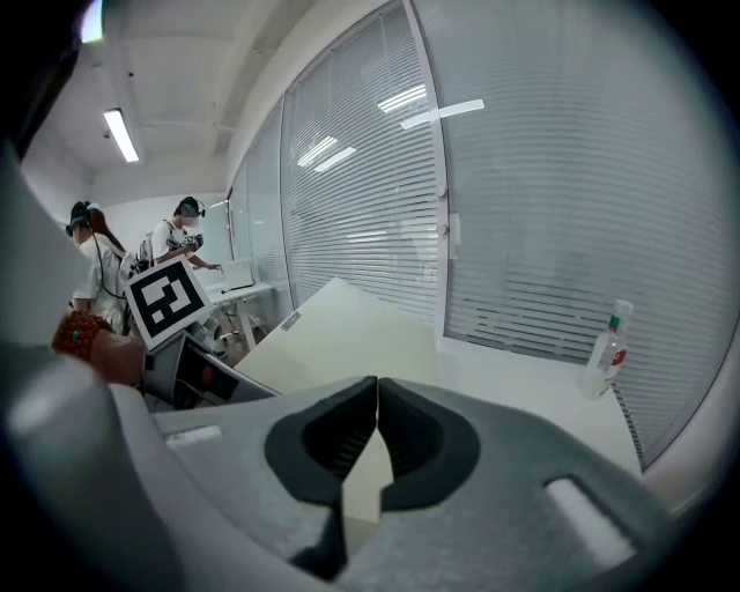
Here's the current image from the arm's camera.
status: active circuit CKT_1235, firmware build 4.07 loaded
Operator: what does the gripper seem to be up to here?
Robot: it looks like a gripper is being held over a white table, maybe to pick up the bottle.
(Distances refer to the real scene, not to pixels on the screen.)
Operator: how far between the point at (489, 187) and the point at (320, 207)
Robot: 78.4 cm.
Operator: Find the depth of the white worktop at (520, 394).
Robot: 28.5 cm.
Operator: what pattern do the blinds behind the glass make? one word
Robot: stripes
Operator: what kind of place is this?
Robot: an office or lab room
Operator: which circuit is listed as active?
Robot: CKT_1235
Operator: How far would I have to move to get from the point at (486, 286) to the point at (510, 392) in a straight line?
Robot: 29.8 cm.
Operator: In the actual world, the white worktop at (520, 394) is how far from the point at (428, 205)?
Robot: 58.3 cm.
